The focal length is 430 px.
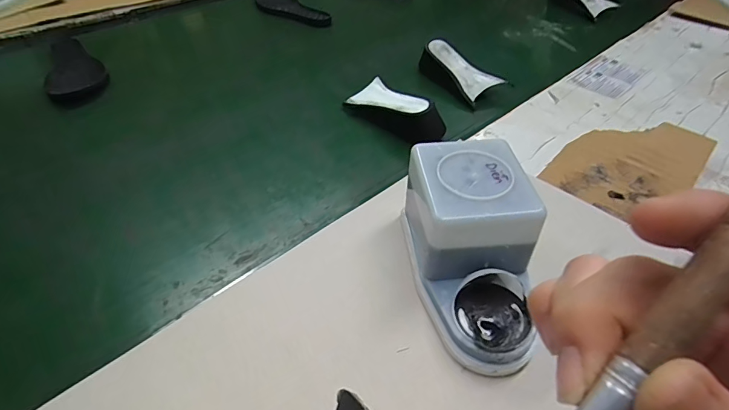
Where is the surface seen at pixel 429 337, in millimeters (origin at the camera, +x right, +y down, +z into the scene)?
(56, 115, 371)

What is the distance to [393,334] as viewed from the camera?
1.233ft

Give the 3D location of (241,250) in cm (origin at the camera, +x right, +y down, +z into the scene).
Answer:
(-13.3, 4.9, 46.5)

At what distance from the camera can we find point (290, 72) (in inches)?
30.98

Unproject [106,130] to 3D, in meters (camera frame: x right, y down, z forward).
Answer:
(-0.380, -0.110, 0.632)

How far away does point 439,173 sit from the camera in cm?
37.7

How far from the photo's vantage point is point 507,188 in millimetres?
363

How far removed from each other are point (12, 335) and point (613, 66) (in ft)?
2.998

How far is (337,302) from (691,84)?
704mm

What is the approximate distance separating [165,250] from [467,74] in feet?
1.726

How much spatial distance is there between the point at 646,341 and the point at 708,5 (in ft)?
4.096

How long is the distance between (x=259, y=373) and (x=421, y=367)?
0.133 metres

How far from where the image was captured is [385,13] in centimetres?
103.8

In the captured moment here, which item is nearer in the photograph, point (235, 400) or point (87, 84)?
point (235, 400)

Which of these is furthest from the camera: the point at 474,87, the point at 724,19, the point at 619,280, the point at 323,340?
the point at 724,19

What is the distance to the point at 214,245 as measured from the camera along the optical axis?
467mm

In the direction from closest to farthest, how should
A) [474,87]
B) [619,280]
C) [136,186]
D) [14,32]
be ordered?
[619,280], [136,186], [474,87], [14,32]

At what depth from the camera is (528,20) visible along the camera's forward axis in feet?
4.656

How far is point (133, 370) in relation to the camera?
341 mm

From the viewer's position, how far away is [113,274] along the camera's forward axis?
43.8 cm

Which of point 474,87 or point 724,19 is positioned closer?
point 474,87

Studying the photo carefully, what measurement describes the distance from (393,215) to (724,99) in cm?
59.7
